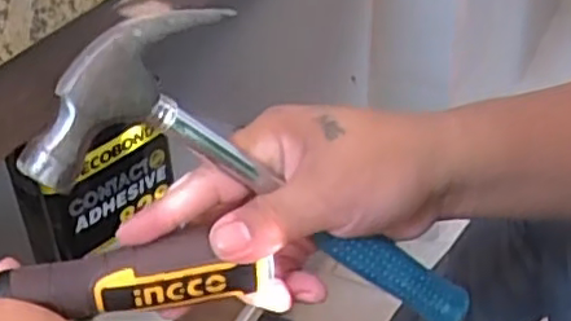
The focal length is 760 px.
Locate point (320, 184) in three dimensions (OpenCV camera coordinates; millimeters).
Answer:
(15, 10, 325)

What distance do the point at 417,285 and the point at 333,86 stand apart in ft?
2.872

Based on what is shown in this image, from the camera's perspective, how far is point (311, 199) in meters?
0.326

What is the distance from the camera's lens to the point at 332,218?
1.085 feet

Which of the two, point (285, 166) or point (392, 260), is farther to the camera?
point (392, 260)

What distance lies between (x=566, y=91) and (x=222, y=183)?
0.610 feet

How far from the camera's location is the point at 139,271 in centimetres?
33.6

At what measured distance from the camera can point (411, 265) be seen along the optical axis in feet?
1.277

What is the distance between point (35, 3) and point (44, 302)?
0.614 ft

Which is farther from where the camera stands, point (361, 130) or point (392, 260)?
point (392, 260)

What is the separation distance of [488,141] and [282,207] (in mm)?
108

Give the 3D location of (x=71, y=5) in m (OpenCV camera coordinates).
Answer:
(-0.131, -0.095, 0.455)

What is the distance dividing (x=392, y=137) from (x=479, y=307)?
482 millimetres

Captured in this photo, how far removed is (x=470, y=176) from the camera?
0.365m

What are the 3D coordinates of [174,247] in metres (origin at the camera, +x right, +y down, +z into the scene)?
(-0.051, 0.040, 0.342)

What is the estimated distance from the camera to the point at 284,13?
40.74 inches

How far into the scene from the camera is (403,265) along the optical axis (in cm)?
38.7

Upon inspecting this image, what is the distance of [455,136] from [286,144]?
3.13 inches

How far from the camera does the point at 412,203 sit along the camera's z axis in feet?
1.139

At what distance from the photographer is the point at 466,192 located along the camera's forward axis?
0.370 metres

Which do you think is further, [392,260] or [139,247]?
[392,260]
